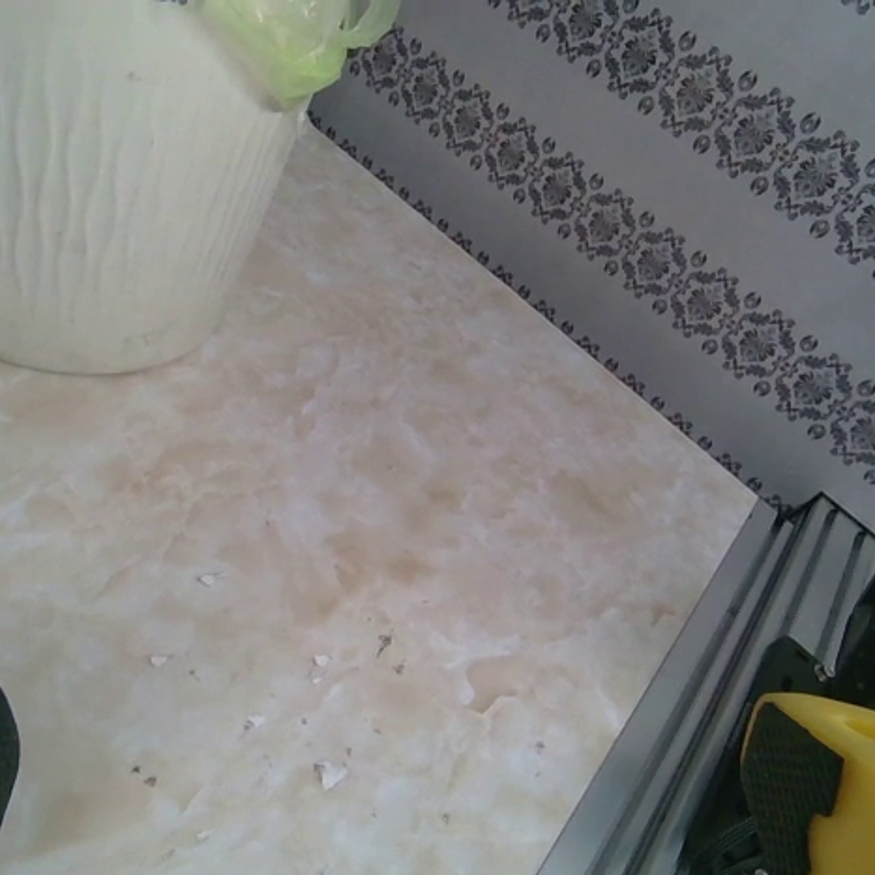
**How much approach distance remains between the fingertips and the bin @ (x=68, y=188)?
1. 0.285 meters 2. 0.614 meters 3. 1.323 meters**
1

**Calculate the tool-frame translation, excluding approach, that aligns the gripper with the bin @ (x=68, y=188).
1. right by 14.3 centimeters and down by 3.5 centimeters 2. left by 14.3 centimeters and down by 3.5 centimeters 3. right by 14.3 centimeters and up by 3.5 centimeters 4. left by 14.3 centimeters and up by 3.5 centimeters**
4

